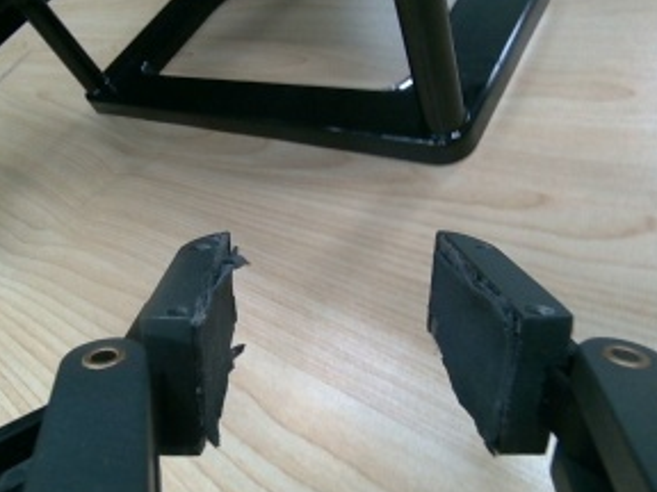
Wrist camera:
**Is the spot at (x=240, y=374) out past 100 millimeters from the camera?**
yes

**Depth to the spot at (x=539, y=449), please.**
It's roughly 8.1 centimeters from the lens.

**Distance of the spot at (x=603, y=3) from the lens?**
I'd say 23.1 centimeters.

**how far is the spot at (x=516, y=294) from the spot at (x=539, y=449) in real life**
2.5 centimeters

